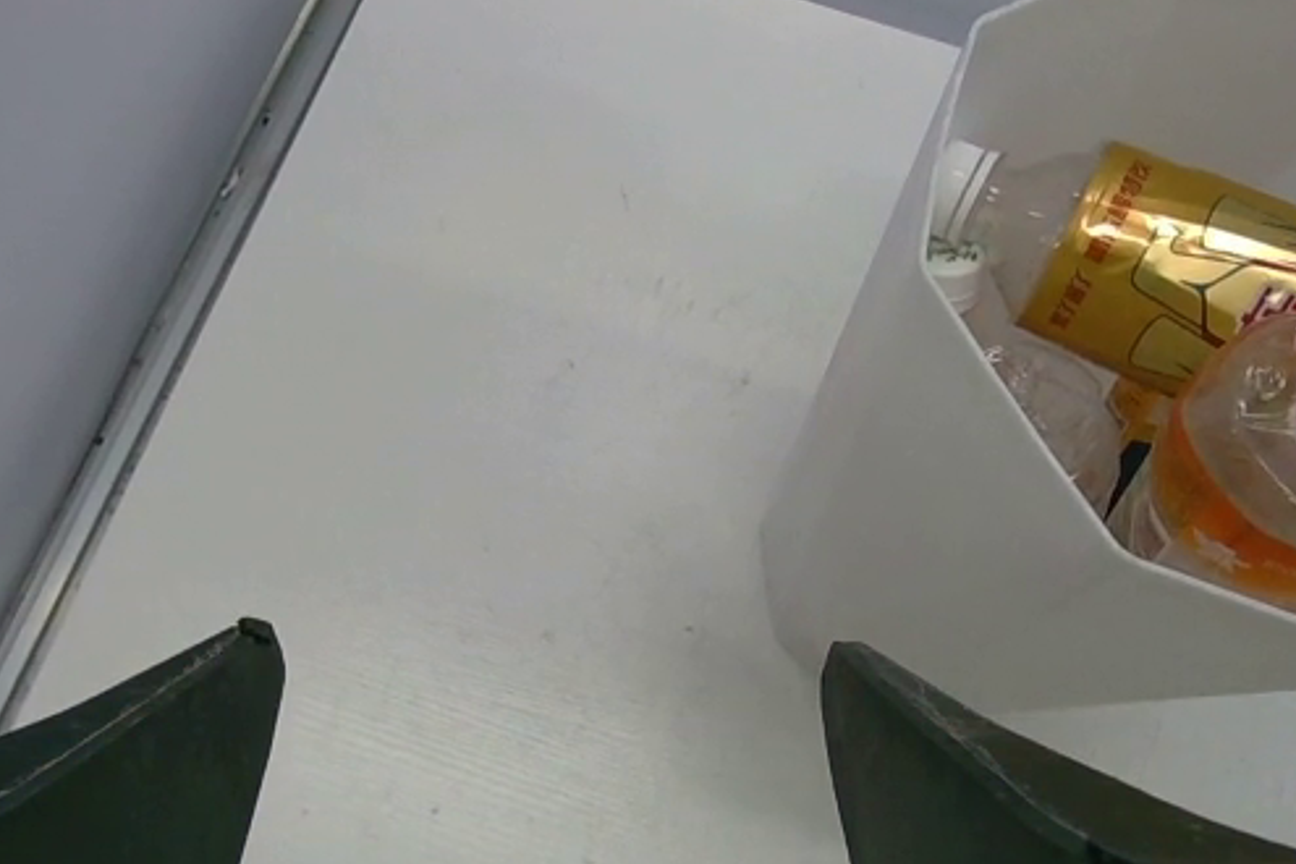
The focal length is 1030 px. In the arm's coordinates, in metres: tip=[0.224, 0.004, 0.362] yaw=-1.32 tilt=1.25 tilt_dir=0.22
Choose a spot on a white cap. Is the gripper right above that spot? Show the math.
White cap: at (967, 163)
Going straight down, the gripper lands at: (499, 841)
Error right in the picture ~ 0.133 m
Error up in the picture ~ 0.188 m
Picture right, in the arm's axes = (cos(yaw), sin(yaw)) = (cos(-1.32), sin(-1.32)) = (0.248, -0.969)
Picture up, in the arm's axes = (-sin(yaw), cos(yaw)) = (0.969, 0.248)
Move = error right * picture right + error up * picture up = 0.133 * (0.248, -0.969) + 0.188 * (0.969, 0.248) = (0.215, -0.082) m
New position = tip + move = (0.224, 0.004) + (0.215, -0.082) = (0.439, -0.078) m
Distance to move = sqrt(0.215**2 + (-0.082)**2) = 0.230 m
Lined up (within 0.02 m)? 0.230 >= 0.02, so no
